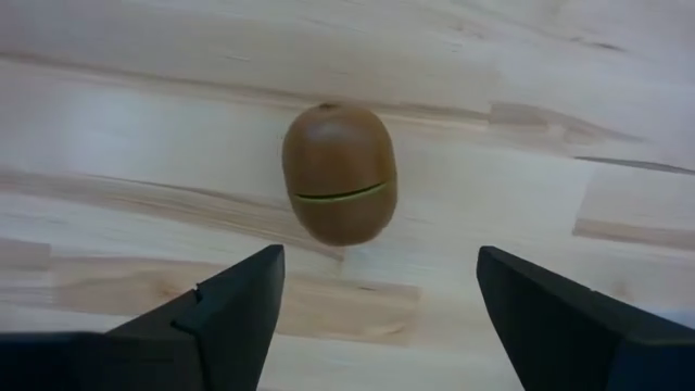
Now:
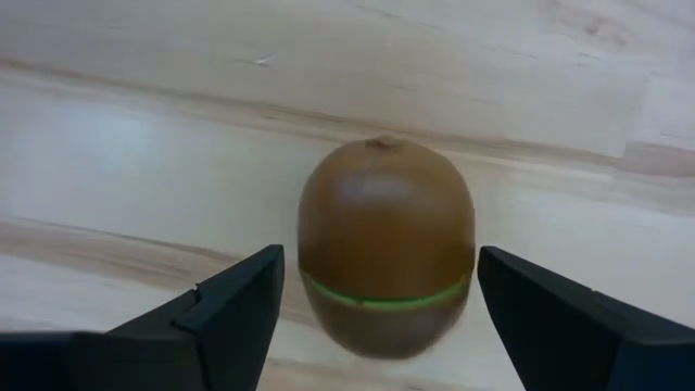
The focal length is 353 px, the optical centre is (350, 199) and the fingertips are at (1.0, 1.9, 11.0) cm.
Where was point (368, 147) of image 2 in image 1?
[320, 108]
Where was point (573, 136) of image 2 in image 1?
[455, 99]
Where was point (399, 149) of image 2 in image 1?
[338, 107]
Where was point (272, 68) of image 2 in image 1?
[251, 63]
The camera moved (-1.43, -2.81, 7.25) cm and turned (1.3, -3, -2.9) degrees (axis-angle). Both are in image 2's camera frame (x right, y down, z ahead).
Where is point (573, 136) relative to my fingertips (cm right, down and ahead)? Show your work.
In image 1: (455, 99)
Lens distortion: small
Without the rotation = (455, 99) rotated by (-1.3, 3, 2.9) degrees = (480, 112)
Shift in x = 480 - 573 = -93 px
Pixels from centre = 480 - 350 = 130 px
Depth = (focal length × move right - pixels from centre × move ahead) / shift = (353 × (-1.43) - 130 × 7.25) / (-93) = (-504.79 - 942.5) / (-93) = -1447.29 / (-93) = 15.6 cm
Right of the camera = (x - centre x) × depth / focal length = (573 - 350) × 15.6 / 353 = 9.9 cm
Down from the camera = (y - centre y) × depth / focal length = (136 - 199) × 15.6 / 353 = -2.8 cm
Offset = (right, down, depth) - fingertips = (9.9, -2.8, 15.6) - (1.0, 1.9, 11.0) = (8.9, -4.7, 4.6) cm
Would closing now pinch that exact spot? no
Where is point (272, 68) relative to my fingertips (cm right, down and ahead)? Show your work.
In image 1: (251, 63)
Lens distortion: small
Without the rotation = (251, 63) rotated by (-1.3, 3, 2.9) degrees = (278, 70)
Shift in x = 278 - 272 = 6 px, too small to triangulate
Depth ≈ 13.8 cm
Right of the camera = (x - centre x) × depth / focal length = (272 - 350) × 13.8 / 353 = -3.0 cm
Down from the camera = (y - centre y) × depth / focal length = (68 - 199) × 13.8 / 353 = -5.1 cm
Offset = (right, down, depth) - fingertips = (-3.0, -5.1, 13.8) - (1.0, 1.9, 11.0) = (-4.0, -7.0, 2.8) cm
Would closing now pinch that exact spot? no
